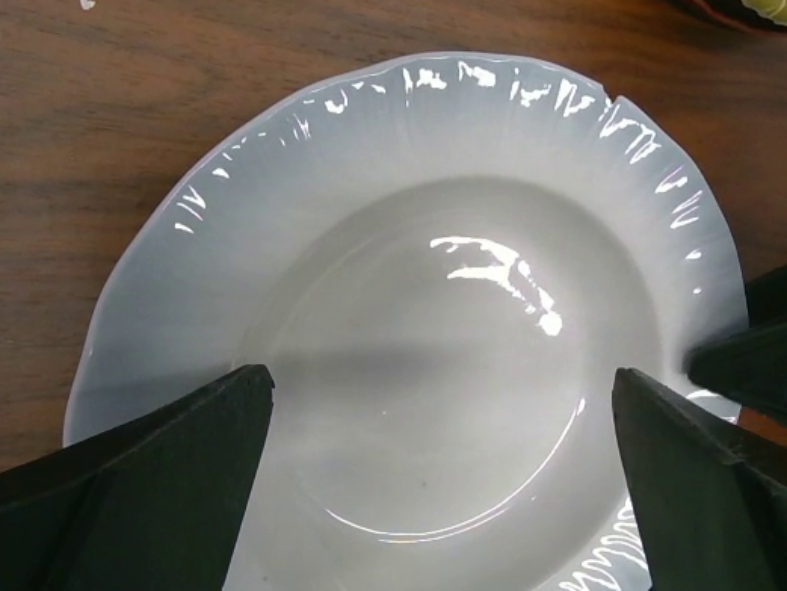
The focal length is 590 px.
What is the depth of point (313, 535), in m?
0.185
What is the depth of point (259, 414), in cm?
14.0
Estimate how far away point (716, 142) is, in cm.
24.0
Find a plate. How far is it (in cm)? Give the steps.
Position in the image: (444, 238)
Opposite edges: (86, 347), (691, 347)
Size in pixels = 691 - 86 = 605 px
Real size ~ 17.8 cm
Depth = focal length * real size / size in pixels = 590 * 17.8 / 605 = 17.4 cm
